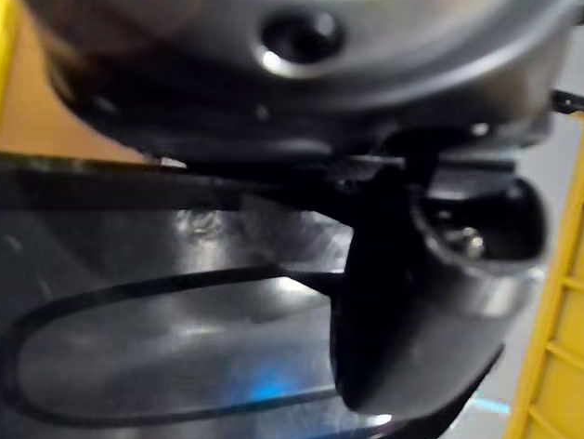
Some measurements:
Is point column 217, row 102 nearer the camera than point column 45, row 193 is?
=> Yes
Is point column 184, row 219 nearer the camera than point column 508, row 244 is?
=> No
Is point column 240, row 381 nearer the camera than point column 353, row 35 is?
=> No
